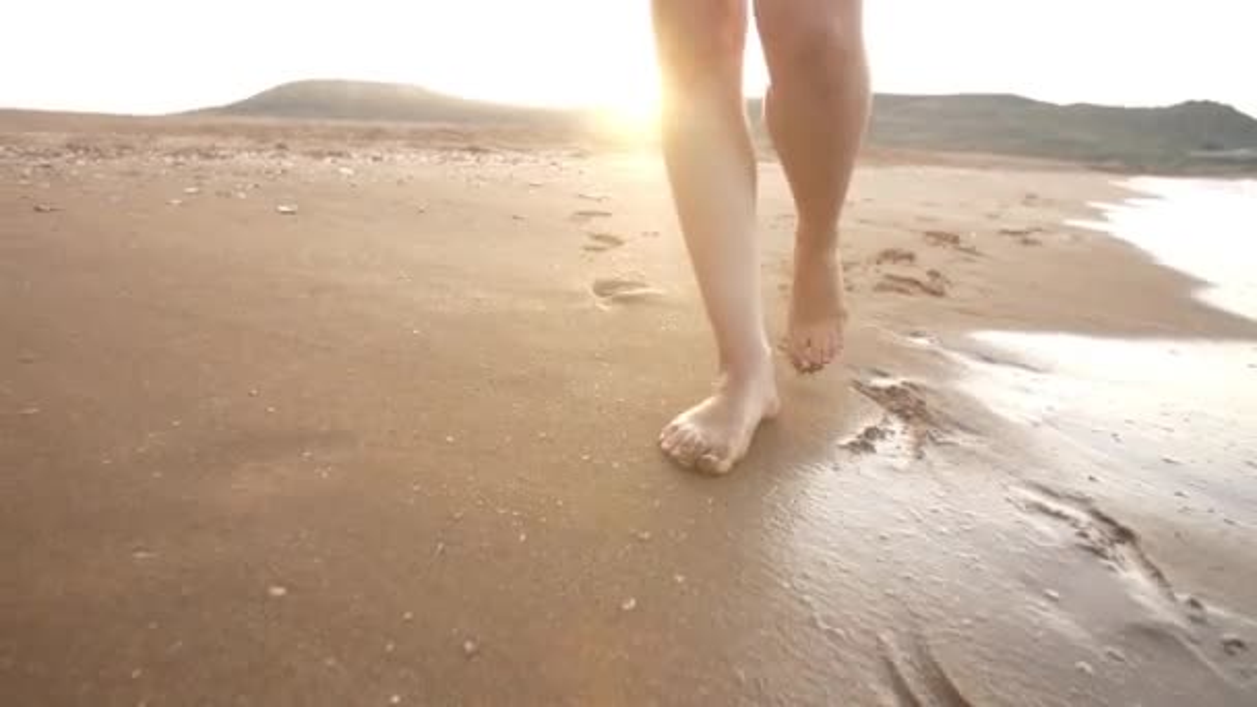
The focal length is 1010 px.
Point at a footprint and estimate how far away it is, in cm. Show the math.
Position in the image: (914, 284)
Opposite edges: (873, 286), (949, 284)
Size in pixels = √((949 − 873)² + (286 − 284)²) = 76 px
Actual size ≈ 17.0 cm
Depth = focal length × actual size / size in pixels = 1010 × 17.0 / 76 = 225.9 cm
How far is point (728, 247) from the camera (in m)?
1.337
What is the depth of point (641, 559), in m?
1.082
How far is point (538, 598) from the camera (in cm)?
102.1
